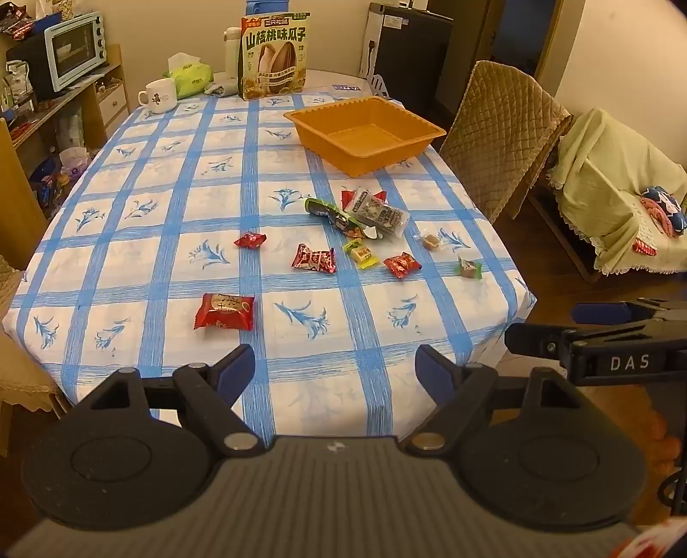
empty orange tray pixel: (365, 134)
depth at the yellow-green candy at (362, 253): 0.42 m
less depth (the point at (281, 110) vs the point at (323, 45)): the point at (281, 110)
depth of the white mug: 0.66 m
